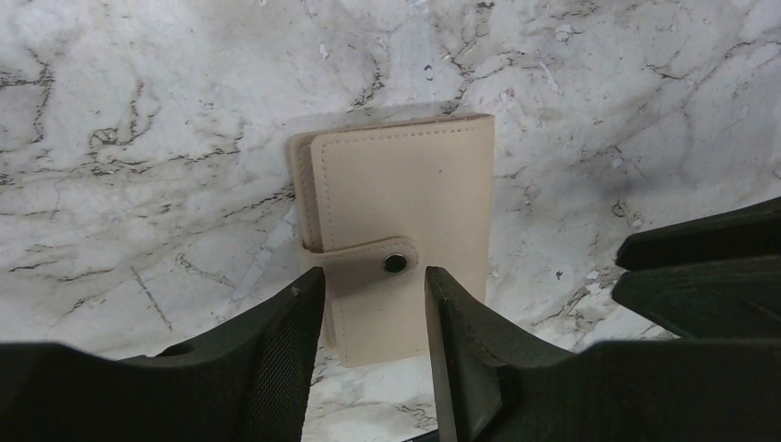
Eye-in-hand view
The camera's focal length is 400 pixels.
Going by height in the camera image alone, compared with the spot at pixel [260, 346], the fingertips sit higher.
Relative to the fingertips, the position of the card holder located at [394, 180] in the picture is higher.
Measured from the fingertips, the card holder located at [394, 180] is 3.6 cm away.
